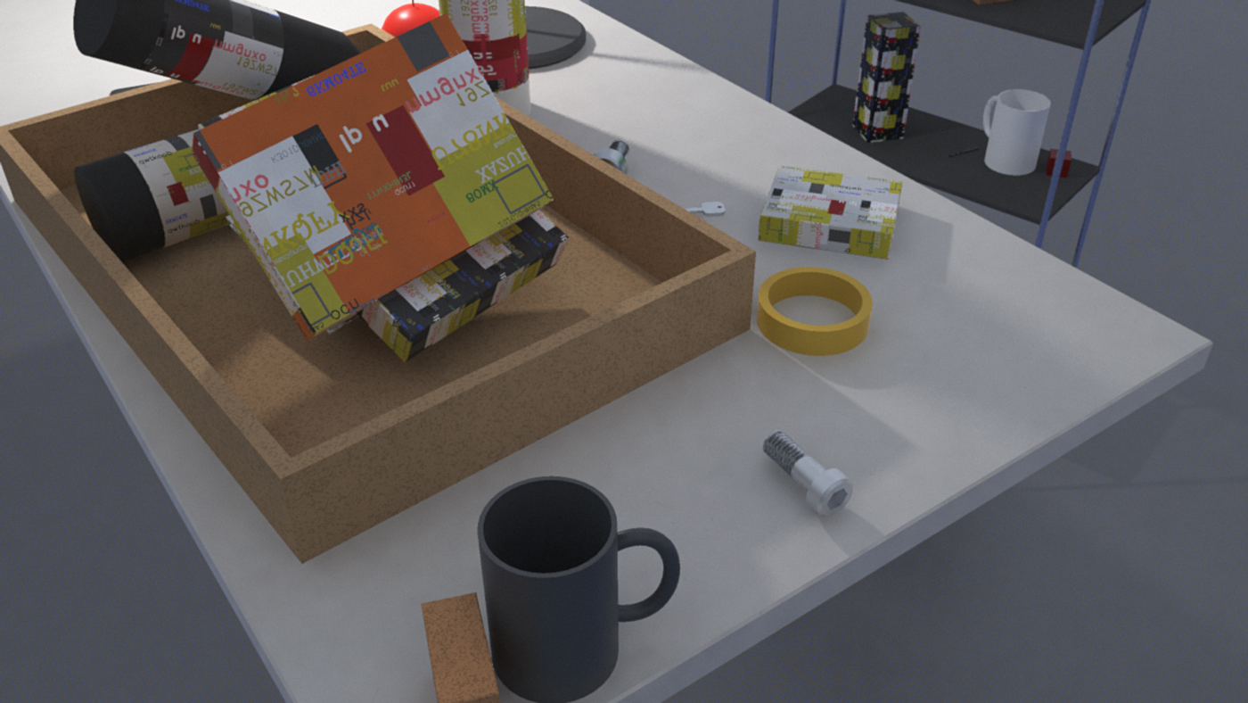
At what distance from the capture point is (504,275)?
91.0 centimetres

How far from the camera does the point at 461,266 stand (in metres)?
0.90

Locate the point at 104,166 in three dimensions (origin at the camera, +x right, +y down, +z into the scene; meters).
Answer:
(-0.439, -0.156, 0.982)

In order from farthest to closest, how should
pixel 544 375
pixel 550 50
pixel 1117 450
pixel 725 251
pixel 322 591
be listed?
pixel 1117 450, pixel 550 50, pixel 725 251, pixel 544 375, pixel 322 591

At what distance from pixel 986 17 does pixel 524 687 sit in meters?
1.37

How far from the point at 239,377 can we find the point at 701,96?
63.1cm

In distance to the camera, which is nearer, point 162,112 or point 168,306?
point 168,306

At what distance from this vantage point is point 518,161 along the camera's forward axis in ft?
2.95

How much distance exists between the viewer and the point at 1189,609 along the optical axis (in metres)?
1.92

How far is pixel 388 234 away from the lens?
858 mm

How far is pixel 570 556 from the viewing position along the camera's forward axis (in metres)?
0.69

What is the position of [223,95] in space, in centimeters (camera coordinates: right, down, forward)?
(-41.0, -26.2, 118.7)

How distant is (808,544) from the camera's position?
2.490 ft

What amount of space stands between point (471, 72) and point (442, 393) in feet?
0.90

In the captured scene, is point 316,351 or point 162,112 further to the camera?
point 162,112

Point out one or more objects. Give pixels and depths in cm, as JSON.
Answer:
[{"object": "box", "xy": [831, 211], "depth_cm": 104.2}, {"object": "bolt", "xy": [809, 475], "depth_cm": 77.8}]

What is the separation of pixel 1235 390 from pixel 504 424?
2048 millimetres

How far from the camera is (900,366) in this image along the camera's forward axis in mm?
908
